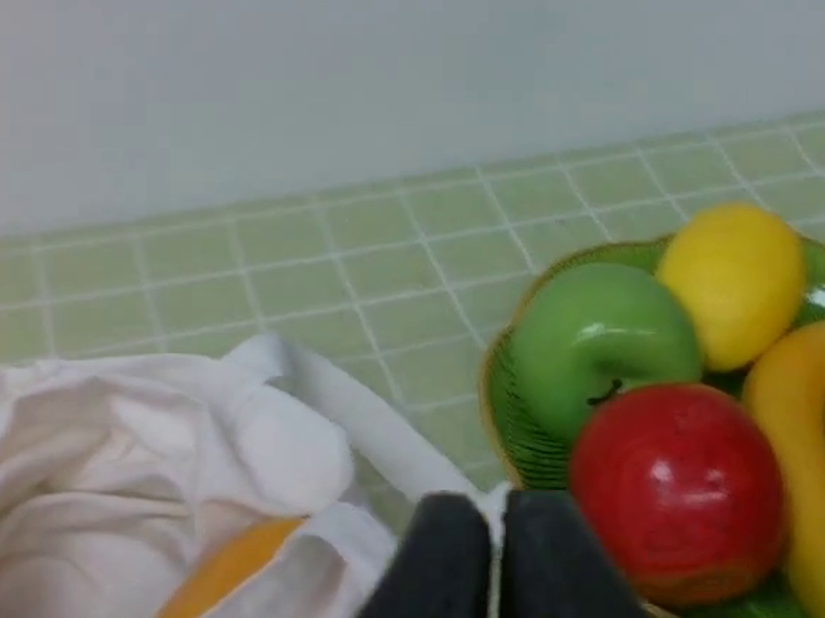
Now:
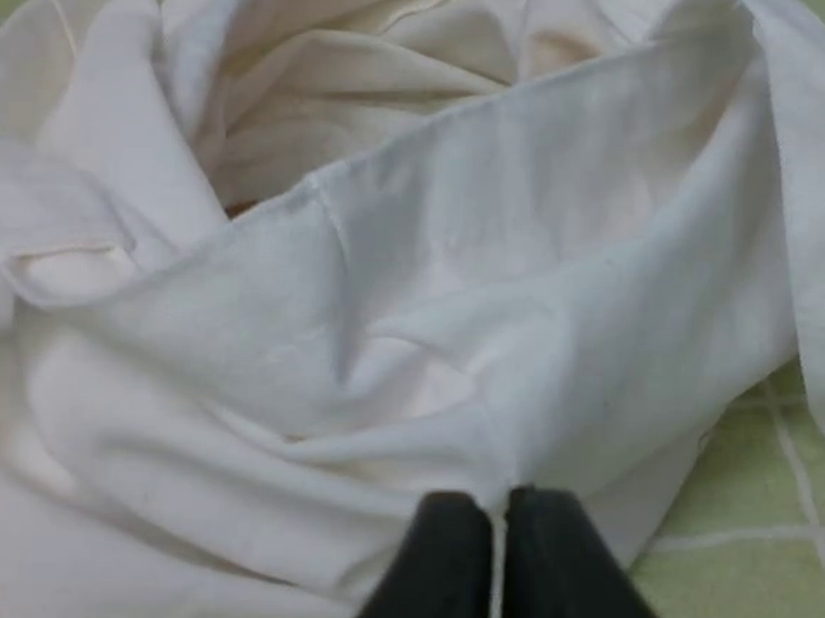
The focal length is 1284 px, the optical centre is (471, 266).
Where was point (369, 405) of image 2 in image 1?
out of view
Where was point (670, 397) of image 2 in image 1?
out of view
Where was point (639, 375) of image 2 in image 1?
out of view
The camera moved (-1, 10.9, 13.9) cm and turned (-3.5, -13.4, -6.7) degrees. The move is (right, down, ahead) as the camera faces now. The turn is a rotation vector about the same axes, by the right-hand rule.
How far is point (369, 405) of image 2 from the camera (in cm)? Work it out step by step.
Same point in image 1: out of view, so can't triangulate
Depth by eye ≈ 24.2 cm
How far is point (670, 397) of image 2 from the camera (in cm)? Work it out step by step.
Same point in image 1: out of view, so can't triangulate
Depth by eye ≈ 26.3 cm
